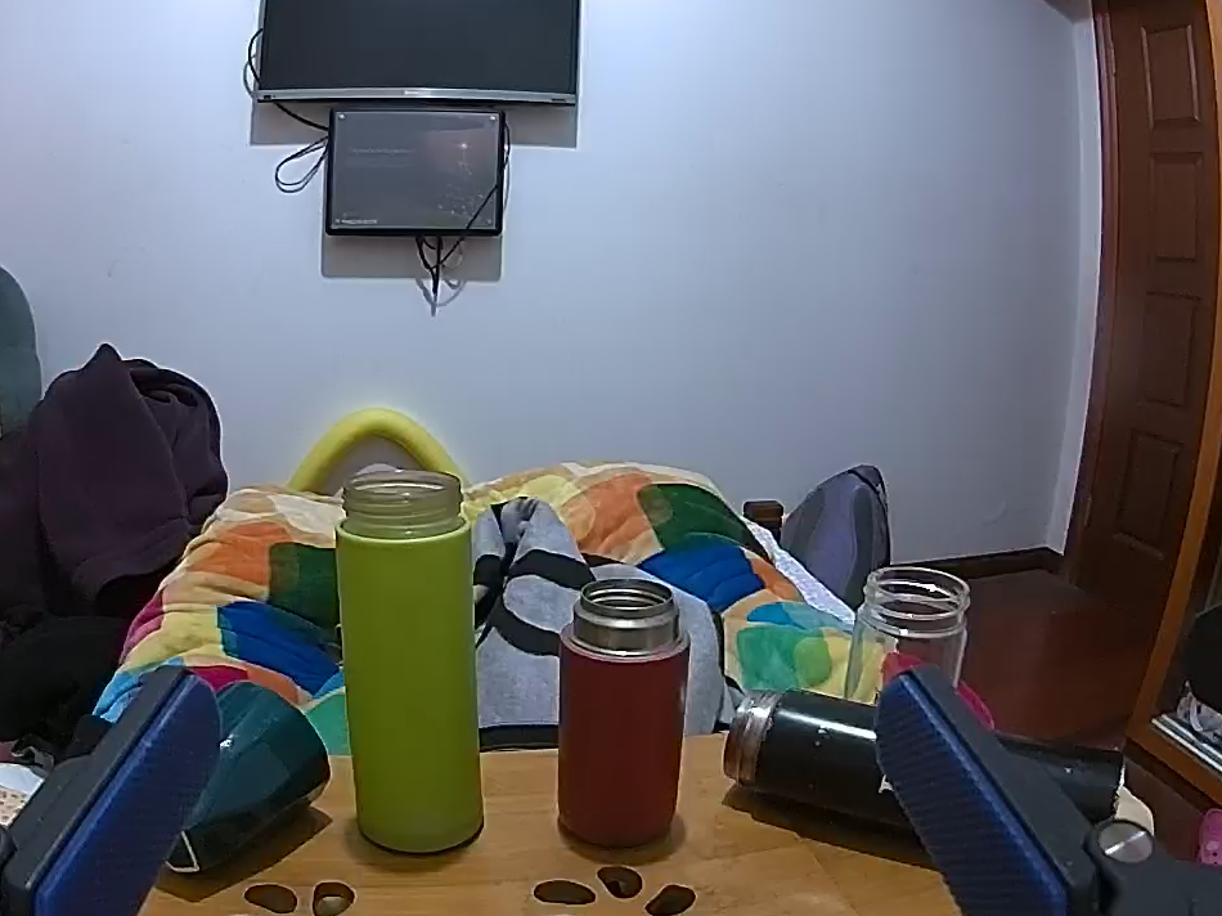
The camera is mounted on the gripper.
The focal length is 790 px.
1. If this photo were rotated 180 degrees, would the TV end up left of centre?
No
2. If pixel rows were numbered from the bottom of the photo upward, which of the shorter red cup or the TV would sit on a lower-numbered row?
The shorter red cup
3. Rotating the picture 90 degrees counterclockwise, which would sit farther left, the shorter red cup or the TV?
The TV
4. If you cropped inward from the left edge of this photo, which would be cut off first, the shorter red cup or the TV?
The TV
5. If both were the same real size, which would look smaller in the photo: the shorter red cup or the TV?
The TV
6. For a time-of-flight sensor at the lens, would the shorter red cup or the TV return its echo later? Answer the TV or the shorter red cup.
The TV
